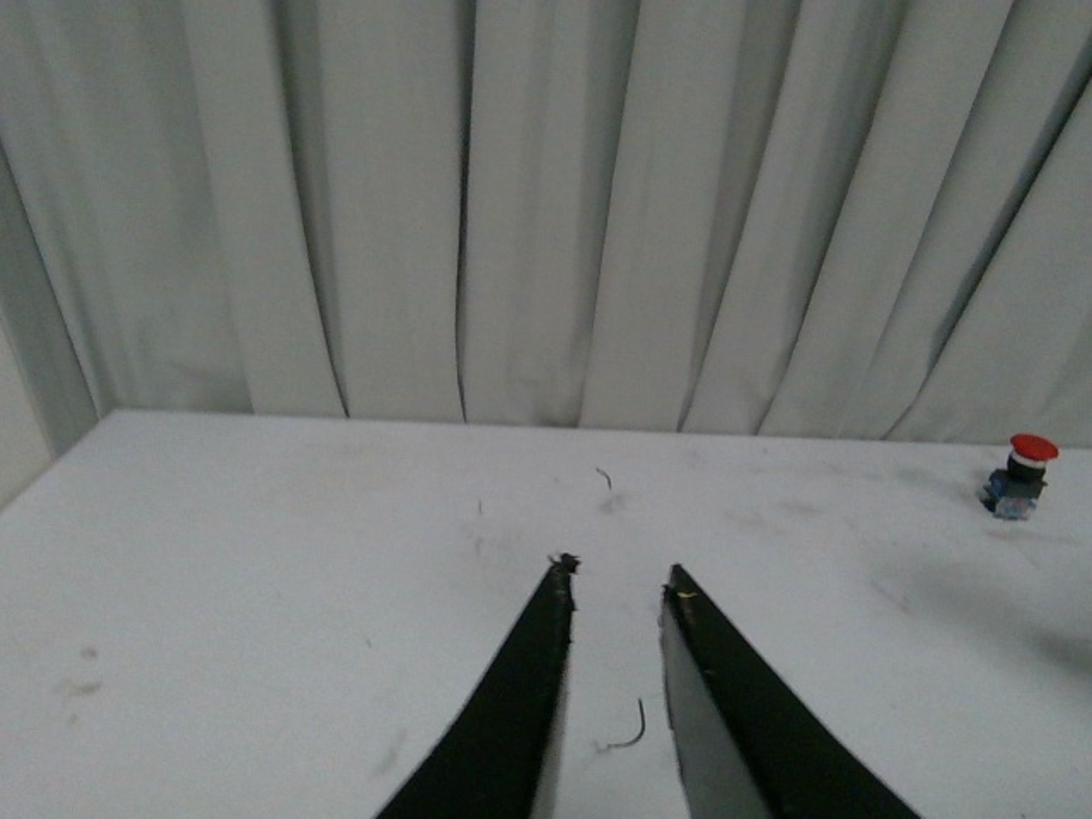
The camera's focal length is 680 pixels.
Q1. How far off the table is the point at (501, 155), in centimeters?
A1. It's 28.0 cm up.

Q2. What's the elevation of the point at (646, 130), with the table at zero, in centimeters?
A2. It's 30.6 cm up.

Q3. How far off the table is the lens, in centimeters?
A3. It's 38.2 cm up.

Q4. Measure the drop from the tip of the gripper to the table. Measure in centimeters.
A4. The drop is 31.2 cm.

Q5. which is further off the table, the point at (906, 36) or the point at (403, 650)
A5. The point at (906, 36) is higher.

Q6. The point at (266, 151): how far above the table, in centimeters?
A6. It's 27.5 cm up.

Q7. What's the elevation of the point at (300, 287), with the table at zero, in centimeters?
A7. It's 15.8 cm up.

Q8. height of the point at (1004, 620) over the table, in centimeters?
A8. Its height is 0.0 cm.

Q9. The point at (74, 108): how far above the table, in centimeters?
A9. It's 29.6 cm up.

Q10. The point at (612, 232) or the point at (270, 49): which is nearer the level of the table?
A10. The point at (612, 232) is lower.

